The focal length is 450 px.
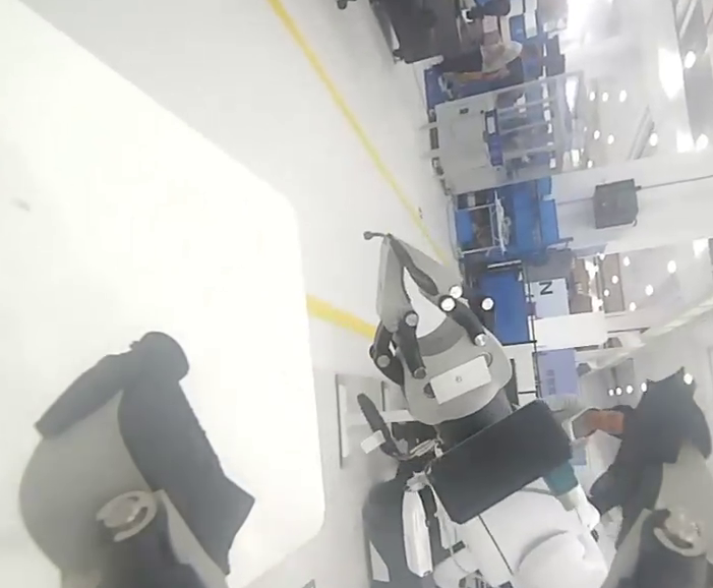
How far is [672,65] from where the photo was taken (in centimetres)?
634.1

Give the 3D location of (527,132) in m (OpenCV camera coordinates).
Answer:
(2.238, -1.995, 5.943)

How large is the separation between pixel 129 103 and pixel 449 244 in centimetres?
589.5

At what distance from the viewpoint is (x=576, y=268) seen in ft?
22.076

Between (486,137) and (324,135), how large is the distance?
3.784 metres

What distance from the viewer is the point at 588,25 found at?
6.412 m

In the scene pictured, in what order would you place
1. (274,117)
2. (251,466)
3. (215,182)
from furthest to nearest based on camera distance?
(274,117) → (215,182) → (251,466)

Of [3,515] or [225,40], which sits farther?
[225,40]

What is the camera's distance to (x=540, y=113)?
5883mm

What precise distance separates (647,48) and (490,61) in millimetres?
2682

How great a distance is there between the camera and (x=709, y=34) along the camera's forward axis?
20.237 feet

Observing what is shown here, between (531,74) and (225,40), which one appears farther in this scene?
(531,74)

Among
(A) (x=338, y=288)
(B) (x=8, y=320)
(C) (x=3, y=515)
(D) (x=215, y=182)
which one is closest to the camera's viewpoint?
(C) (x=3, y=515)

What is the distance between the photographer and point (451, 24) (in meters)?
4.447

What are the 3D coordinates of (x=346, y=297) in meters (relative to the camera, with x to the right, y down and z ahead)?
(-0.035, 0.048, 2.807)

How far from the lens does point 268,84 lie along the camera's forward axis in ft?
7.779

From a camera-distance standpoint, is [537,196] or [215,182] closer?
[215,182]

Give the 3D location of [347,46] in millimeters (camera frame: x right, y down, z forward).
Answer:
(-9, -1664, 3539)

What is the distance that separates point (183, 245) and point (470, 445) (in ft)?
1.610

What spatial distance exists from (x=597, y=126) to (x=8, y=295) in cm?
782.5

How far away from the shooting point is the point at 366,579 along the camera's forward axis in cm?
230.9

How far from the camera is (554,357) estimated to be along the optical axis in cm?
628.0

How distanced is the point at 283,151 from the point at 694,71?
6810mm
